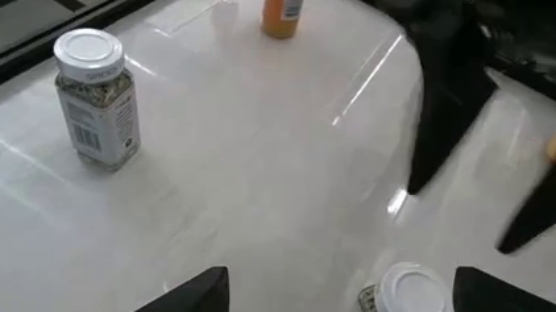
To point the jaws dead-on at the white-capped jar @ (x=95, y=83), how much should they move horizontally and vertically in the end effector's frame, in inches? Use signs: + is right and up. (-6.3, 1.6)
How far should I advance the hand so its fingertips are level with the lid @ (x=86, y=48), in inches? 8.6
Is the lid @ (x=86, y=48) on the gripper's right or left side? left
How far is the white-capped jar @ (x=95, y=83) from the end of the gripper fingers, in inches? 10.6
